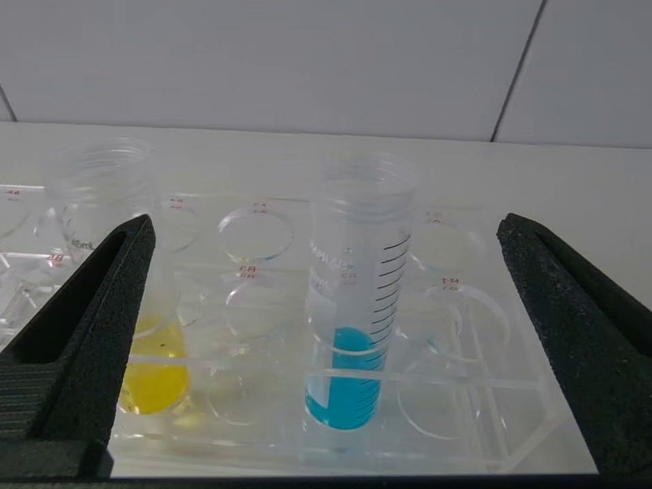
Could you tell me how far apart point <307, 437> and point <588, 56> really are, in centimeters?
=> Around 31.5 cm.
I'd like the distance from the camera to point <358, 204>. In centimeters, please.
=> I'd say 11.4 cm.
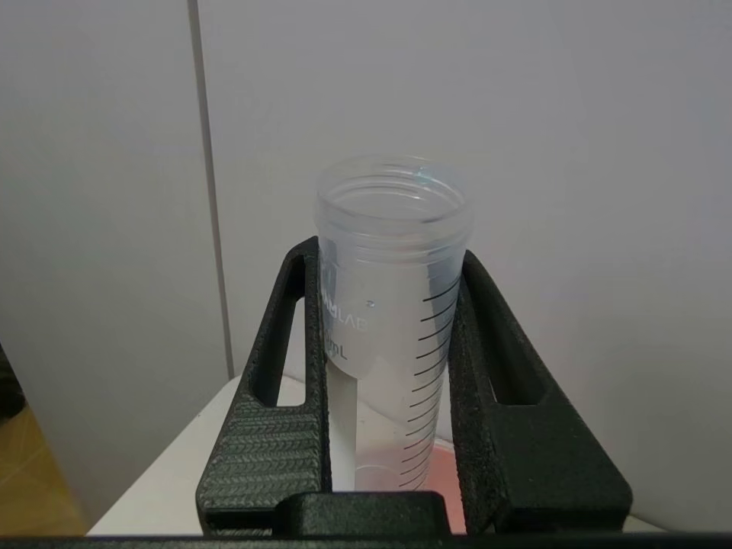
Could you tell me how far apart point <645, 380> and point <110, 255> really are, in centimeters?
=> Around 37.7 cm.
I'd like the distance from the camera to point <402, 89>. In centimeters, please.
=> I'd say 22.4 cm.
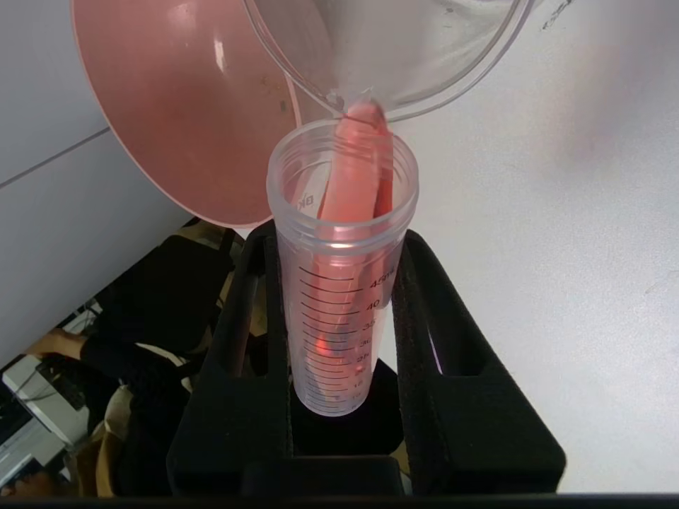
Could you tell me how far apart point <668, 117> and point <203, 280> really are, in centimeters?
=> Around 111.4 cm.
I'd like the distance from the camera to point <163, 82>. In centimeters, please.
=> I'd say 27.0 cm.
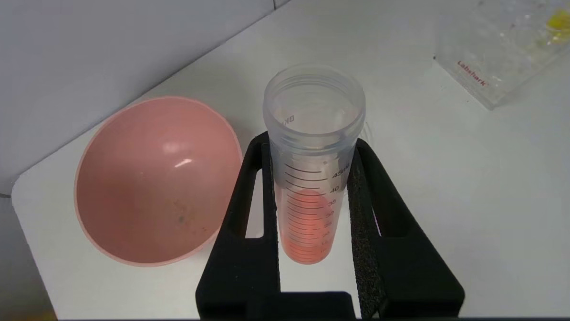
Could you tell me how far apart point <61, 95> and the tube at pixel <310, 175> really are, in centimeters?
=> Around 31.6 cm.
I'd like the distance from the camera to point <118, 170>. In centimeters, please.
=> I'd say 30.2 cm.
